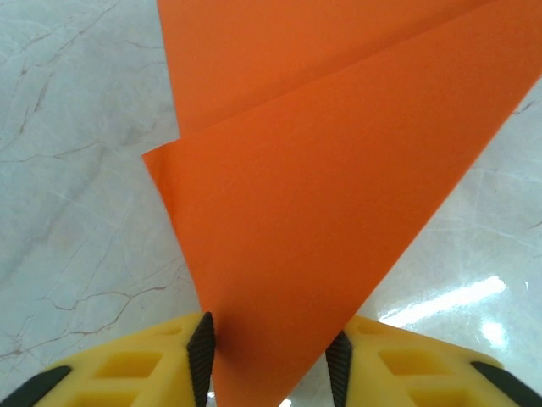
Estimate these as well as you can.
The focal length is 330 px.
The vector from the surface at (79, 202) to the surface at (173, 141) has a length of four centimetres.
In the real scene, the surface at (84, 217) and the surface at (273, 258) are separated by six centimetres, point to point.
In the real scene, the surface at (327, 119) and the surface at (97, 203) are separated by seven centimetres, point to point.
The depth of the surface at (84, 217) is ten centimetres.
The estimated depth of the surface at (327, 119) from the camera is eight centimetres.
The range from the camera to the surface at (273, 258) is nine centimetres.
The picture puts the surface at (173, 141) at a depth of ten centimetres.
